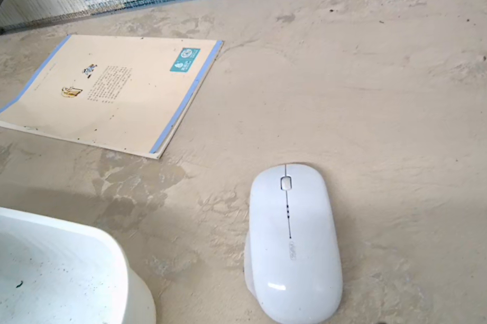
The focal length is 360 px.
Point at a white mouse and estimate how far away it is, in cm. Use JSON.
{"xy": [291, 248], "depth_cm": 23.3}
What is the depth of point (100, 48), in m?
0.493
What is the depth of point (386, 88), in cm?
32.6
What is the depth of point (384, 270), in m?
0.240
